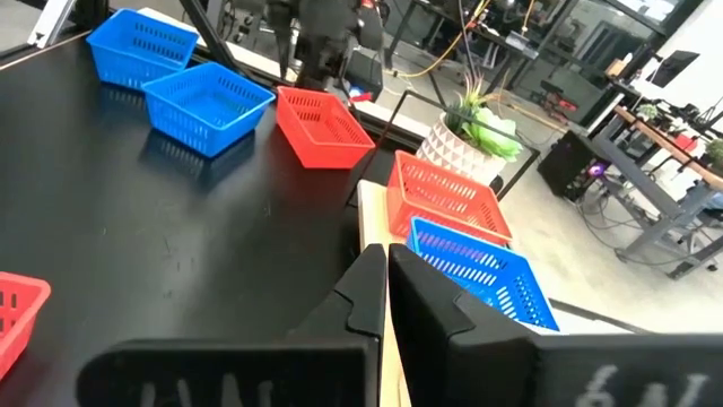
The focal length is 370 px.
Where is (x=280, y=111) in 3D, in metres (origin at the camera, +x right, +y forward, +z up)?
(-0.124, 0.580, 0.143)

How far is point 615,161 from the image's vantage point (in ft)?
10.198

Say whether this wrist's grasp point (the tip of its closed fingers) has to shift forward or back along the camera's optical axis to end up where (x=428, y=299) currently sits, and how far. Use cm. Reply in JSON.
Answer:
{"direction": "back", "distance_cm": 3.7}

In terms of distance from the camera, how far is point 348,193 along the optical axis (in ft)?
1.760

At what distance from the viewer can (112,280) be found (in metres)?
0.311

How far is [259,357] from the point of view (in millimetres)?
35

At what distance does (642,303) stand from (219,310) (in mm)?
3027

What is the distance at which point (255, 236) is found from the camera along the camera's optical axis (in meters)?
0.409

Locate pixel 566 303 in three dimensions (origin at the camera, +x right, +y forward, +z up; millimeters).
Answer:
(1197, 2119, -586)

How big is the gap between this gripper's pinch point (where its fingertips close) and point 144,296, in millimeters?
288

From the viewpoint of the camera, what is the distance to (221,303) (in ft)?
1.103

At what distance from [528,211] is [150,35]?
273.0 centimetres

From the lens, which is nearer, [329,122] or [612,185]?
[329,122]

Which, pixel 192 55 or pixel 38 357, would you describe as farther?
pixel 192 55

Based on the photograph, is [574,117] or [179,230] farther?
[574,117]

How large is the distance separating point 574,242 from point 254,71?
2765 mm

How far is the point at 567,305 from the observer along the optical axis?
2106mm

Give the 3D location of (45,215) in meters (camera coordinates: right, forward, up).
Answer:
(-0.282, 0.328, -0.012)

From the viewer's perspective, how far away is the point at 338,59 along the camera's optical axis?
625mm

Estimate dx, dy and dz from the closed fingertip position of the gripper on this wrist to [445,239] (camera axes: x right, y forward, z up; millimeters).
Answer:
(82, 288, -21)

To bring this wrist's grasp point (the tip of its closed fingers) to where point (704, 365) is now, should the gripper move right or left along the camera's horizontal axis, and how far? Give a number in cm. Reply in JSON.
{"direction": "right", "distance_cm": 2.3}

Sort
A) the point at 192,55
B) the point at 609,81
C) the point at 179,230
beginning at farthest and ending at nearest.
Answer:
1. the point at 609,81
2. the point at 192,55
3. the point at 179,230

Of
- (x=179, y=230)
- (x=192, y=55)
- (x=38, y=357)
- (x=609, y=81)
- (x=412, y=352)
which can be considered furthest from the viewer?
(x=609, y=81)

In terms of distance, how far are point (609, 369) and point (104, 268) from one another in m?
0.375

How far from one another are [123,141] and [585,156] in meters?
3.530

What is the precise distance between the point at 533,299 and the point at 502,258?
0.053m

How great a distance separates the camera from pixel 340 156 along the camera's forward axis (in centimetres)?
54.8
